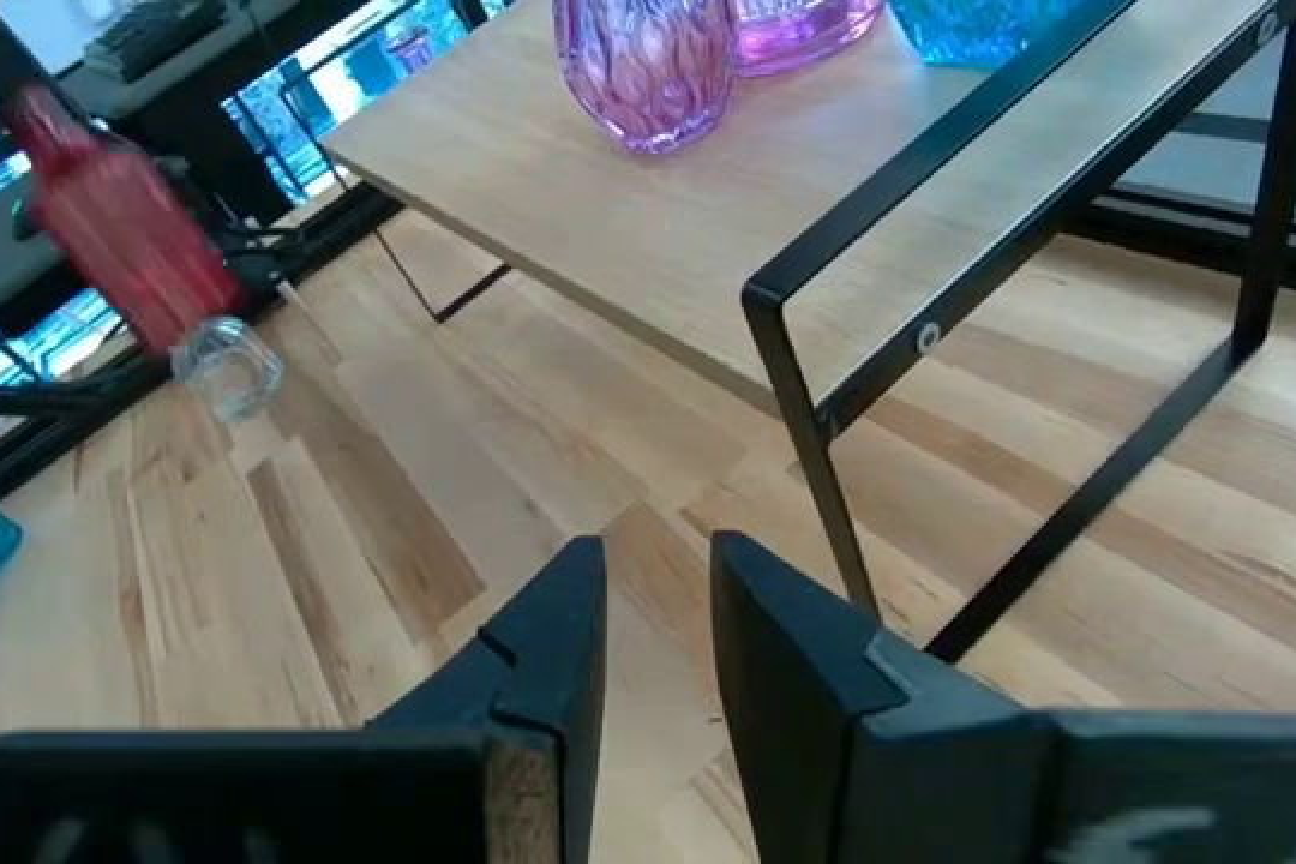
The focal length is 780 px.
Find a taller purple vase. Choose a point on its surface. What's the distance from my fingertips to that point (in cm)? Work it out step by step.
Where the fingertips would meet: at (659, 566), depth ≈ 10.9 cm
Taller purple vase: at (646, 58), depth ≈ 24.4 cm
Forward = object depth - fingertip depth = 24.4 - 10.9 = 13.5 cm
Right of the fingertips ≈ 0.9 cm
Down from the fingertips ≈ -13.6 cm
Total distance = sqrt(forward^2 + right^2 + down^2) = sqrt(13.5^2 + 0.9^2 + (-13.6)^2) = 19.2 cm
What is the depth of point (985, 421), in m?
0.323
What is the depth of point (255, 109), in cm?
100.6
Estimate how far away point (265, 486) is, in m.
0.509
